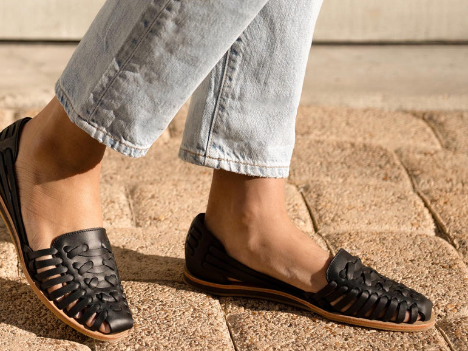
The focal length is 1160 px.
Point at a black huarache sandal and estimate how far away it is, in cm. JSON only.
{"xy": [341, 285], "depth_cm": 112.2}
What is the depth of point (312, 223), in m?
1.320
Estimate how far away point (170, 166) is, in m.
1.474
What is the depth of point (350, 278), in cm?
112.7
